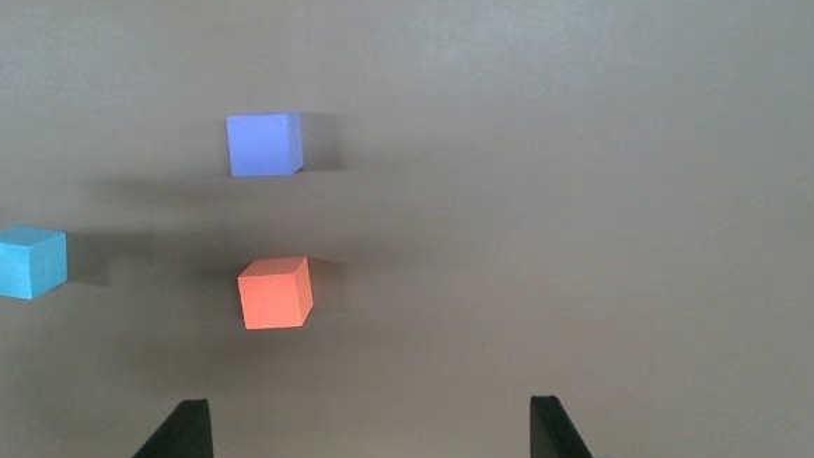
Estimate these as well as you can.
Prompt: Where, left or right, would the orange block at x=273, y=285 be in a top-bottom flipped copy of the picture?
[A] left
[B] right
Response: [A]

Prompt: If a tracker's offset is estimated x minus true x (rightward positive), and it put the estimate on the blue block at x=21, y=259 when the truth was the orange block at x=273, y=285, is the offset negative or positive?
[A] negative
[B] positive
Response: [A]

